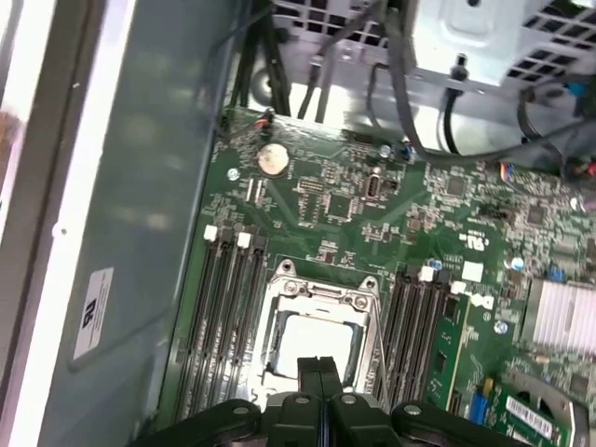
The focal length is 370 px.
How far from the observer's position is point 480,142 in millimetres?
260

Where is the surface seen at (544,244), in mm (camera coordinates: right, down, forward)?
(168, 12, 247)

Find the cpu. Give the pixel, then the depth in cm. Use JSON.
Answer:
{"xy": [312, 337], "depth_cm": 23.2}

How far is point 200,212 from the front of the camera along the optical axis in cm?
24.0

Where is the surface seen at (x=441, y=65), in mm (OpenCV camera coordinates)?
(65, -72, 163)

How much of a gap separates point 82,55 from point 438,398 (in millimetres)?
239

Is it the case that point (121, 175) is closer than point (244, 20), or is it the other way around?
point (121, 175)

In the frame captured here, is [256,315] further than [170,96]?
Yes

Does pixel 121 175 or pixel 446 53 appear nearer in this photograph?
pixel 121 175

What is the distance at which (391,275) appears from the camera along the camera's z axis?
243 millimetres

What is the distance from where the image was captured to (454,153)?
0.250 meters

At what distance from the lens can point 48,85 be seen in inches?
3.50

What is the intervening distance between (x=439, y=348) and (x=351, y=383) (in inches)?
2.34

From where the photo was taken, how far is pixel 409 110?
189mm

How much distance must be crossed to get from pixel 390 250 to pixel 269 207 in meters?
0.084

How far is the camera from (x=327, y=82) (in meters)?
0.259

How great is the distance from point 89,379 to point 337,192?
0.554 ft

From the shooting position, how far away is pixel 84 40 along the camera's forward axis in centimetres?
9.0
